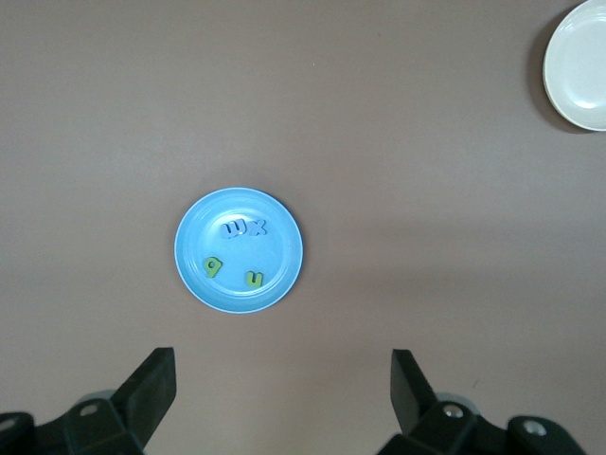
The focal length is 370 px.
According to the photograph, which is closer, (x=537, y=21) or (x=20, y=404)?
(x=537, y=21)

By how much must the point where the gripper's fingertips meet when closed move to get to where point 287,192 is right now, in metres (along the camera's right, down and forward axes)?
(-0.020, -0.124, 0.425)

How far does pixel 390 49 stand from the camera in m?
0.57

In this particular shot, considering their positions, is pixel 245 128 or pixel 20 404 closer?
pixel 245 128

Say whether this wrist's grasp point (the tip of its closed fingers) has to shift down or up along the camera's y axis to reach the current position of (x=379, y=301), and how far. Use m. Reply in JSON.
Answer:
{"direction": "down", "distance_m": 0.056}

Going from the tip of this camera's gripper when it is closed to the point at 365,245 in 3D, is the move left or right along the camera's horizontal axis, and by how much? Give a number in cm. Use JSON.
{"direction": "right", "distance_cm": 10.9}

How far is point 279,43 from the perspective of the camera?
562 millimetres

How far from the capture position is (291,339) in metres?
0.62

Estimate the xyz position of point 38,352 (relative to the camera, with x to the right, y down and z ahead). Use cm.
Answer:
(-44.7, 20.1, 60.8)

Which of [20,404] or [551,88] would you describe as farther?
[20,404]

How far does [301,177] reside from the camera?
587 mm

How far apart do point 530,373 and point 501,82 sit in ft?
1.62

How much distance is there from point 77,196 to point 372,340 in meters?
0.54

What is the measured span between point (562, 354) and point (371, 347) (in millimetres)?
339

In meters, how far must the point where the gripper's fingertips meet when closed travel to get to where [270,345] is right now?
0.47

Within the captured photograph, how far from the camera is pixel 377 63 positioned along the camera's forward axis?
0.57 m

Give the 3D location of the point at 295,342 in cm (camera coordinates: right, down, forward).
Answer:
(-1.7, 18.7, 61.9)

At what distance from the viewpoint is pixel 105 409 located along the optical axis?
10.5 cm

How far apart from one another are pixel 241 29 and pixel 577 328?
0.75m

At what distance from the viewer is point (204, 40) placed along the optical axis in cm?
55.8

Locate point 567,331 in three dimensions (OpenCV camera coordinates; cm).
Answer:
(45.5, 17.3, 63.2)

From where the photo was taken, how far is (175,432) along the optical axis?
2.073 ft

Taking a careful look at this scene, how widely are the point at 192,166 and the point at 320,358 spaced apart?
0.38m

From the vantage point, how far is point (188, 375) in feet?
2.04

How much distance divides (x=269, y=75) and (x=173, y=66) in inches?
5.80
